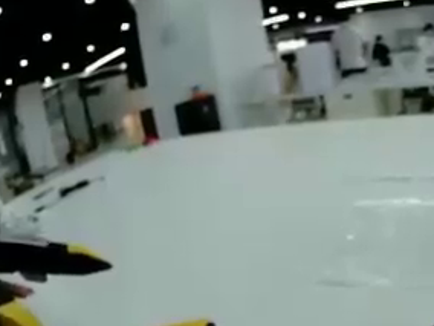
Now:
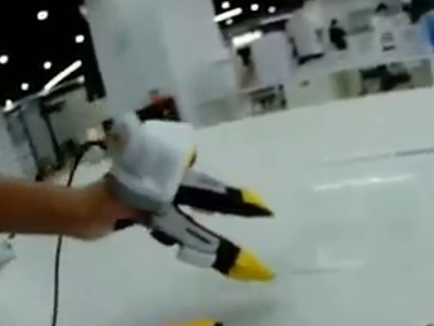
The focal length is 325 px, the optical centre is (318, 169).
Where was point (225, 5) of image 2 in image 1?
[273, 10]
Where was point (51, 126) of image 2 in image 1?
[87, 108]
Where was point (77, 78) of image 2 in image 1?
[119, 65]
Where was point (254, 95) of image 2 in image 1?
[295, 102]
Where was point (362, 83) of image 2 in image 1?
[403, 102]
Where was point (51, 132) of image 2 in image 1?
[87, 114]
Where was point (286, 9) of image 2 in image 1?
[332, 21]
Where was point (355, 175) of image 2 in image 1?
[390, 193]
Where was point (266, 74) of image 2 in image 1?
[308, 82]
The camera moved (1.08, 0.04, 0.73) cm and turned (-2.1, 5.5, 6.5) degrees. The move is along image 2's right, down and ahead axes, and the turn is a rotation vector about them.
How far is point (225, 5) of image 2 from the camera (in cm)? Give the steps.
Same point in image 1: (273, 10)
Lens distortion: too large to triangulate
Depth ≈ 460.2 cm
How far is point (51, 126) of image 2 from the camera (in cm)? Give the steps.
Same point in image 1: (87, 108)
Lens distortion: too large to triangulate
Depth ≈ 351.0 cm
